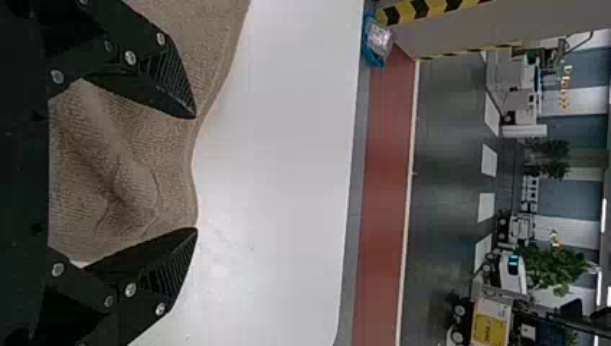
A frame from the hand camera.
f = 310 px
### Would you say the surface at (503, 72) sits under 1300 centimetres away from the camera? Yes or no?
Yes.

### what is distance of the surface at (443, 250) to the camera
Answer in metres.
~3.982 metres.

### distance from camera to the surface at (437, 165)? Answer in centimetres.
~357.9 centimetres.

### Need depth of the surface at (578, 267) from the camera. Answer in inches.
~281.3 inches.

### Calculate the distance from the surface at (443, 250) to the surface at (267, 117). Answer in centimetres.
~421.0 centimetres.

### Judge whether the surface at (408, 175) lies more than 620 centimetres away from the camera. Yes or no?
No.

